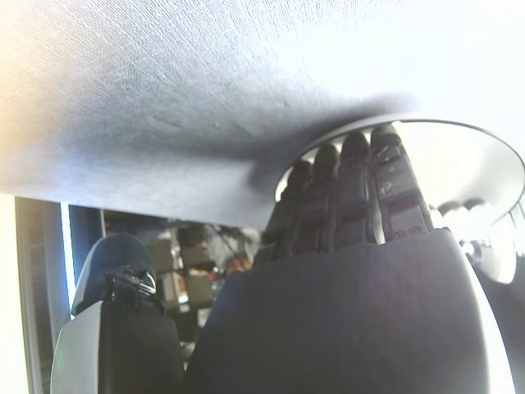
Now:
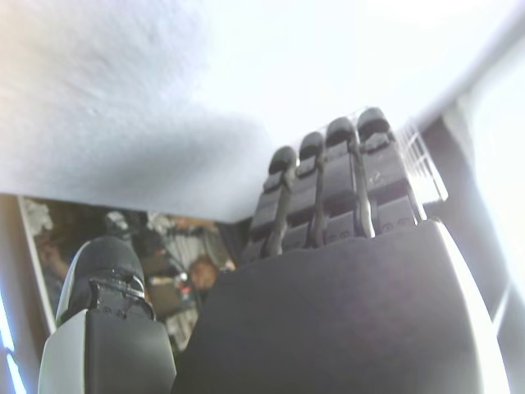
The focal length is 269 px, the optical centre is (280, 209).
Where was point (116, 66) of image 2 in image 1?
[295, 111]
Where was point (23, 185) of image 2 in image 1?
[141, 204]
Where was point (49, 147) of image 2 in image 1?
[183, 177]
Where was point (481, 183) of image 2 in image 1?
out of view
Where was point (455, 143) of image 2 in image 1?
out of view
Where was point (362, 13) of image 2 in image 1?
out of view
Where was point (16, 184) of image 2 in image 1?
[135, 203]
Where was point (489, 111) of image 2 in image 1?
out of view
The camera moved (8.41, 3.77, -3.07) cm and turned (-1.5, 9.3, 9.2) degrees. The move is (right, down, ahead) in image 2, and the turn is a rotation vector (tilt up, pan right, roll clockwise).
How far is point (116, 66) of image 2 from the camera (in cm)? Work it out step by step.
In image 1: (295, 111)
Lens distortion: small
Corrected for the turn = (295, 111) rotated by (1.5, -9.3, -9.2) degrees = (235, 104)
Disparity in x = 235 - 116 = 119 px
Pixels from centre = 235 - 280 = -45 px
Depth = (focal length * move right - pixels from centre * move ahead) / disparity = (269 * 8.41 - (-45) * (-3.07)) / 119 = (2262.29 - 138.15) / 119 = 2124.14 / 119 = 17.8 cm
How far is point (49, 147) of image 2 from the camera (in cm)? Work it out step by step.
In image 1: (183, 177)
Lens distortion: small
Corrected for the turn = (183, 177) rotated by (1.5, -9.3, -9.2) degrees = (125, 188)
Disparity in x = 125 - 49 = 76 px
Pixels from centre = 125 - 280 = -155 px
Depth = (focal length * move right - pixels from centre * move ahead) / disparity = (269 * 8.41 - (-155) * (-3.07)) / 76 = (2262.29 - 475.85) / 76 = 1786.44 / 76 = 23.5 cm
